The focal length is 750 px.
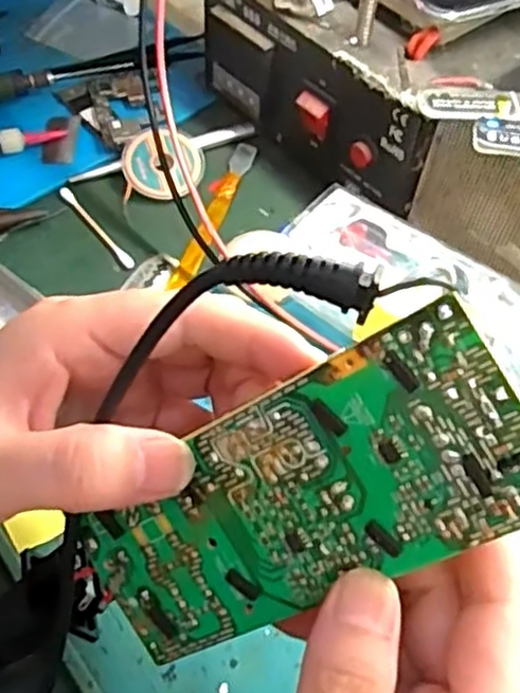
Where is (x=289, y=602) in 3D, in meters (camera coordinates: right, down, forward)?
(0.008, 0.069, 0.204)

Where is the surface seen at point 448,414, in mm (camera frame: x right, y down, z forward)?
(44, 16, 176)

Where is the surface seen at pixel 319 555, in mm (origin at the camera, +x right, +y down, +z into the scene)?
(15, 55, 197)

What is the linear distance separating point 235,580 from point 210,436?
0.138 feet

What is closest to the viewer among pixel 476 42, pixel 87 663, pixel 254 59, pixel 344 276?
pixel 344 276

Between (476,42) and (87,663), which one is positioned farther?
(476,42)

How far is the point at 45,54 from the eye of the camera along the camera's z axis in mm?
501

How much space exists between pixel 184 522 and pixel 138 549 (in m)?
0.019

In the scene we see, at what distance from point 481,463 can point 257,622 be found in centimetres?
8.0

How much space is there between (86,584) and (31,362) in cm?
7.7

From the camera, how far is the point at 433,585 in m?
0.207

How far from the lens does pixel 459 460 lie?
178 mm

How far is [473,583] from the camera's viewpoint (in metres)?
0.192

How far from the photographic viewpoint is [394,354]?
177 mm

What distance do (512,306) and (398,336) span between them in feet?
0.609

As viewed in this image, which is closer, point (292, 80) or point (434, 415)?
point (434, 415)

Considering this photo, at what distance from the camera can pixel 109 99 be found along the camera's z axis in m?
0.465

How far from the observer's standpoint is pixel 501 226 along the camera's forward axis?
0.354 m

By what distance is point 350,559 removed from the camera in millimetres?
195

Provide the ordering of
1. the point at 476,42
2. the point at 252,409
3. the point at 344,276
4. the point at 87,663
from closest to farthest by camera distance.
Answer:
the point at 344,276 < the point at 252,409 < the point at 87,663 < the point at 476,42

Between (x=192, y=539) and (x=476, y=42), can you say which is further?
(x=476, y=42)

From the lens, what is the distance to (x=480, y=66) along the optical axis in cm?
36.0

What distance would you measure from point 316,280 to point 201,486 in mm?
70
